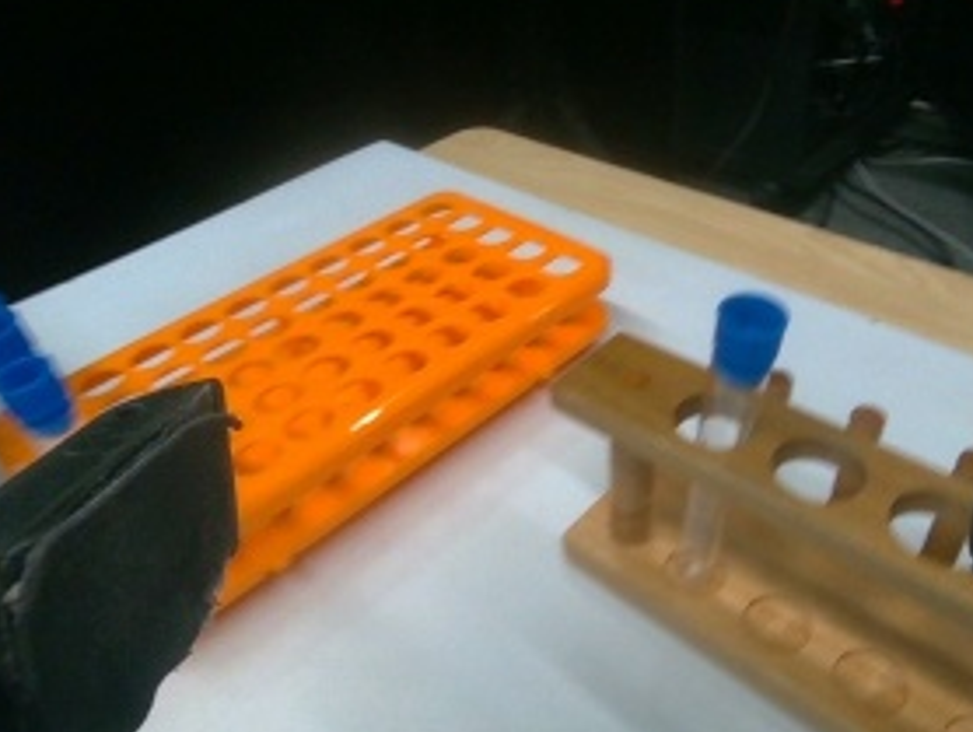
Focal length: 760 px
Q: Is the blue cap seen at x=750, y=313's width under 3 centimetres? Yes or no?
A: Yes.
